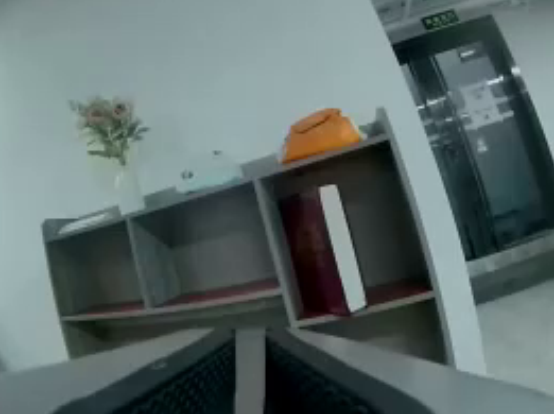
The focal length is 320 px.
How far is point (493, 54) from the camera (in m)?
3.006
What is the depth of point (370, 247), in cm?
65.1
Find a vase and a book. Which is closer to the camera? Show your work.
Vase: pixel (126, 185), depth ≈ 74.8 cm
Book: pixel (325, 262), depth ≈ 52.9 cm
Compare the depths: 52.9 < 74.8
Answer: book
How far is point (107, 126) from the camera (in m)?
0.711
